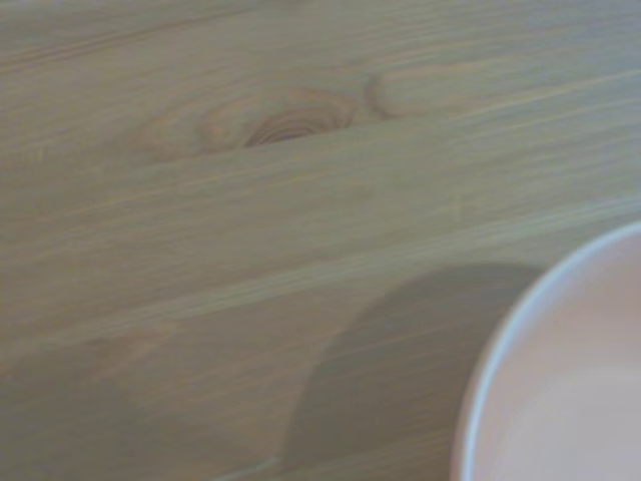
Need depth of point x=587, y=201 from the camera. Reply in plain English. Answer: 196 millimetres, roughly.
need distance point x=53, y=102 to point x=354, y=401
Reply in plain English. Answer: Straight line: 127 millimetres.
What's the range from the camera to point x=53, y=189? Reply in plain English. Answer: Close to 182 millimetres.
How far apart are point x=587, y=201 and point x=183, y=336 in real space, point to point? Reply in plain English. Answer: Somewhere around 131 millimetres.
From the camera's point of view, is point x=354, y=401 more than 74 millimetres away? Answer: Yes
